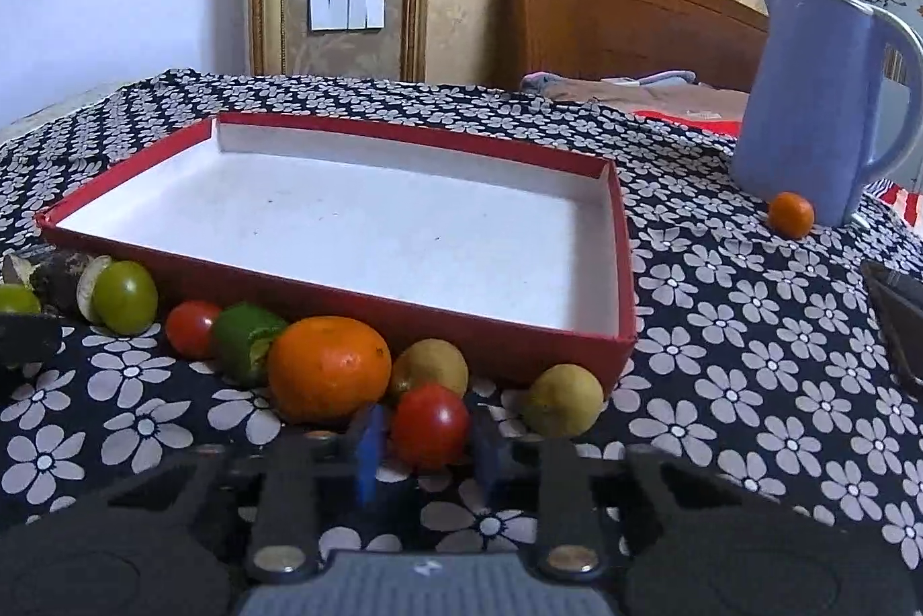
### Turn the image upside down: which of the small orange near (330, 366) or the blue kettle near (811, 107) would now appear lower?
the blue kettle

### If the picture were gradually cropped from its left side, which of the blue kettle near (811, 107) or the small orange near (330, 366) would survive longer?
the blue kettle

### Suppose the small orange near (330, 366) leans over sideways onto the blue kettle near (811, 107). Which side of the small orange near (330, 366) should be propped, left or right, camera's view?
right

